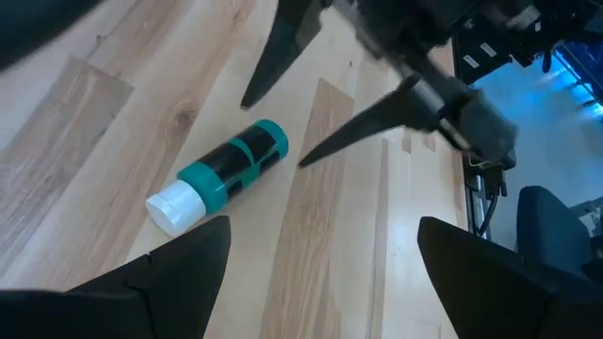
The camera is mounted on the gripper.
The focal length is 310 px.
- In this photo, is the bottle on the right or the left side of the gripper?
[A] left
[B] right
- [A]
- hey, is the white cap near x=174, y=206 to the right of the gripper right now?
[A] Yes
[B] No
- [B]
